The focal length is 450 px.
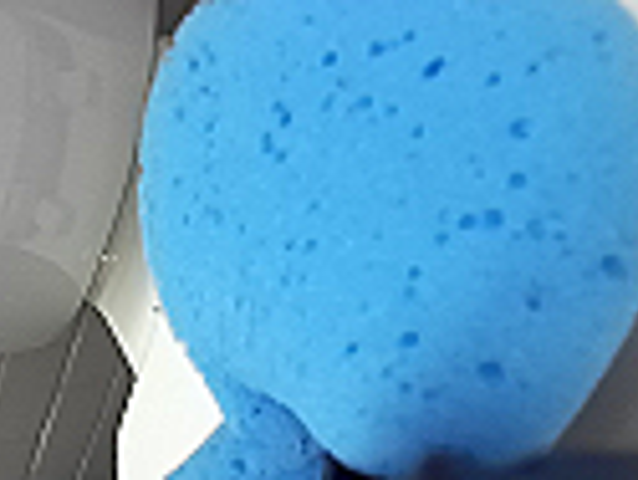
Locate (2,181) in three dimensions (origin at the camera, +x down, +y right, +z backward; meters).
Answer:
(-0.034, -0.183, -0.249)

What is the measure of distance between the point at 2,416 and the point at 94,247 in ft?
1.37

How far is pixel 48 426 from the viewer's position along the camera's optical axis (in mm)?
616

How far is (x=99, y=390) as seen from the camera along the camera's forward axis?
2.139 feet

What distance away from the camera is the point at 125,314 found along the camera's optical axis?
1.075ft

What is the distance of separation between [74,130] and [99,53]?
0.160ft

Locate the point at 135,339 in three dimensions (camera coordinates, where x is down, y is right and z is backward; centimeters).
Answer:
(7.3, -13.4, -31.8)

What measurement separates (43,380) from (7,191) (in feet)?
1.41

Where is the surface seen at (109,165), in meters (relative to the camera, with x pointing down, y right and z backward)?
(-0.049, -0.140, -0.291)

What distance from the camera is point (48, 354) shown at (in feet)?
1.85

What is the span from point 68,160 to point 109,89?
51mm

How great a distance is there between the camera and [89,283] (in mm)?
329

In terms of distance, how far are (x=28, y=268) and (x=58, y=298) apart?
4.0 cm

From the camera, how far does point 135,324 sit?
1.044ft

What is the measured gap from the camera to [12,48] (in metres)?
0.23

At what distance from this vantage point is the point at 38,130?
9.93 inches

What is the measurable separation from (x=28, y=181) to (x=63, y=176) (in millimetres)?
20

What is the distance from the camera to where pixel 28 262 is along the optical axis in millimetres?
284
